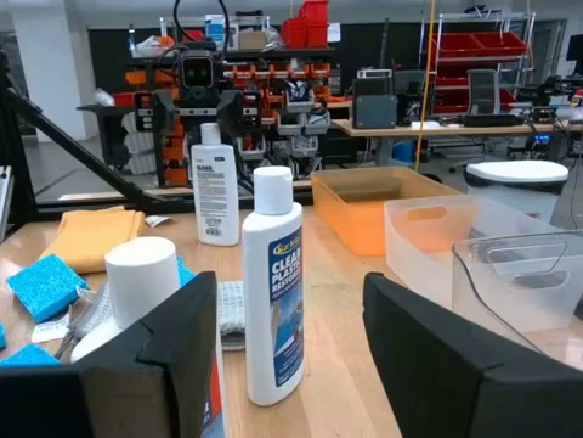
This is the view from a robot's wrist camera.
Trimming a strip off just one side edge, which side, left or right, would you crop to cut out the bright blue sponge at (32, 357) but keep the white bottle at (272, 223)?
Left.
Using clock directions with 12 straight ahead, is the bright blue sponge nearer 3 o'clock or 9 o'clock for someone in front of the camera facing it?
3 o'clock.
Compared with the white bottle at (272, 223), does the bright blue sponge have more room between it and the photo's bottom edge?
No.
